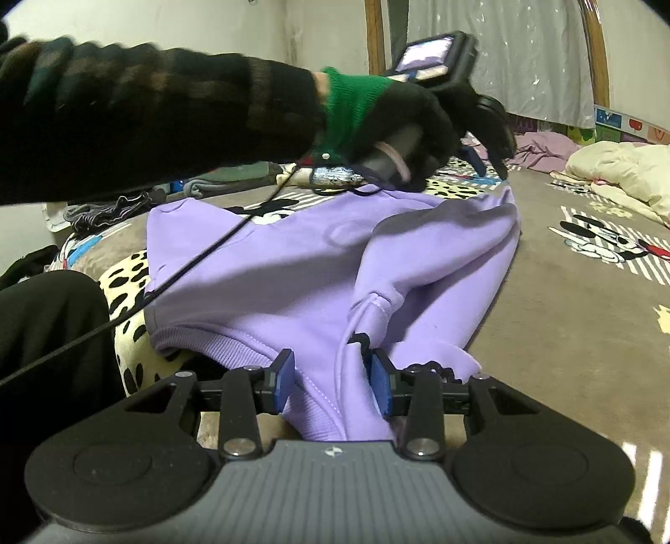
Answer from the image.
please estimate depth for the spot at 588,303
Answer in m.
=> 0.209 metres or so.
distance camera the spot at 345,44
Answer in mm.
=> It's roughly 1764 millimetres from the lens.
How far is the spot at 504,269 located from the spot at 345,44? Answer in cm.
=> Straight line: 228.6 centimetres.
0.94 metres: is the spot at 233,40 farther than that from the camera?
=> yes
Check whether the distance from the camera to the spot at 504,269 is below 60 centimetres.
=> yes
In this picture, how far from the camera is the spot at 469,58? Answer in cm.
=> Close to 20.8 centimetres.
